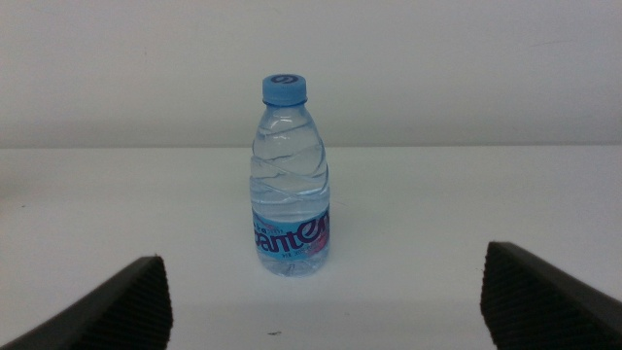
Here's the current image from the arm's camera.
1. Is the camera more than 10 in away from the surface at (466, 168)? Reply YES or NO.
YES
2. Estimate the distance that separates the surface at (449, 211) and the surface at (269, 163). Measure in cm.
22.9 cm
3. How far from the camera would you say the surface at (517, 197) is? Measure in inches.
18.7 in
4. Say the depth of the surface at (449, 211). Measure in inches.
17.8 in
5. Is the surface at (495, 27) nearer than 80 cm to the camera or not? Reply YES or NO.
YES
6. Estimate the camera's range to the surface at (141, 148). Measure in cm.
61.8 cm
